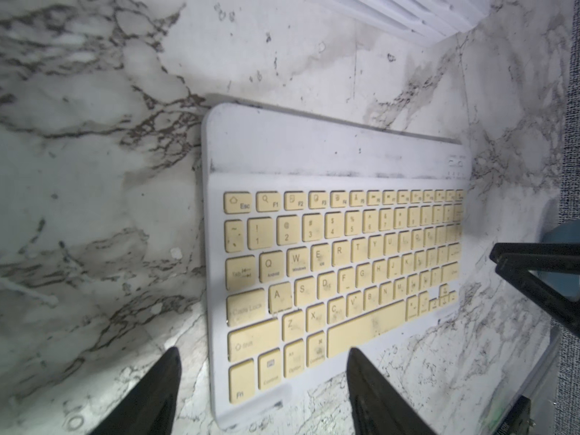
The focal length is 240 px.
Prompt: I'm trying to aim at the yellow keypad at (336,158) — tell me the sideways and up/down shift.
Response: Right by 0.047 metres, then up by 0.054 metres

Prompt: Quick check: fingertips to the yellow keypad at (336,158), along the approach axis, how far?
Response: 0.081 metres

